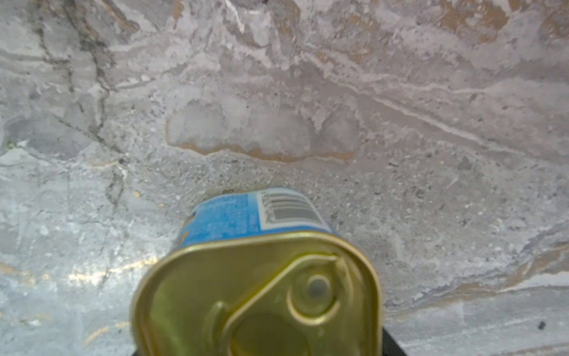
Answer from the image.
the spot at 259,31 depth value = 10 centimetres
the spot at 237,244 range from camera = 7 centimetres
distance between the spot at 259,31 and the spot at 100,178 = 7 centimetres
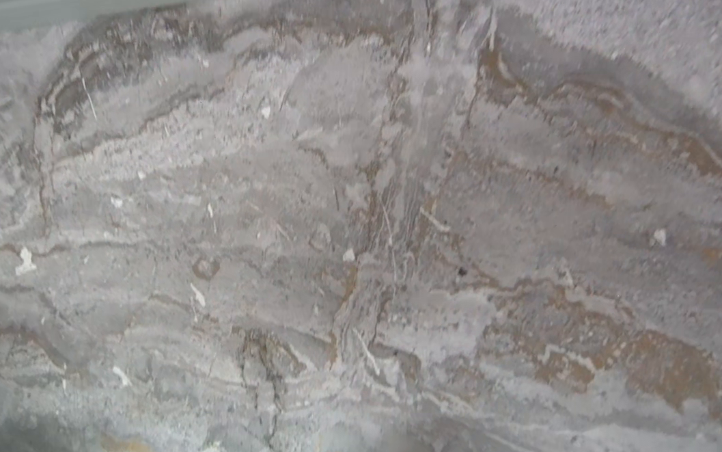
the spot at 405,411 depth value = 22 centimetres
the spot at 110,437 range from camera = 21 centimetres
distance between the spot at 247,261 and the spot at 479,109 = 14 centimetres
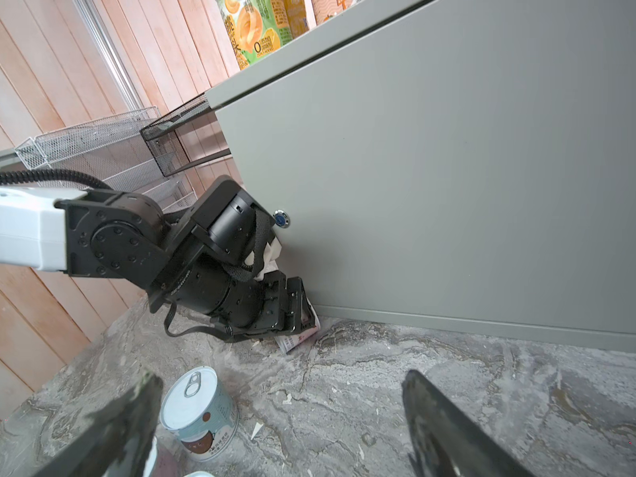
the spot at 394,105 depth value = 25 centimetres
the spot at 358,408 range from camera = 31 centimetres
distance between the spot at 559,37 and the spot at 518,266 = 18 centimetres
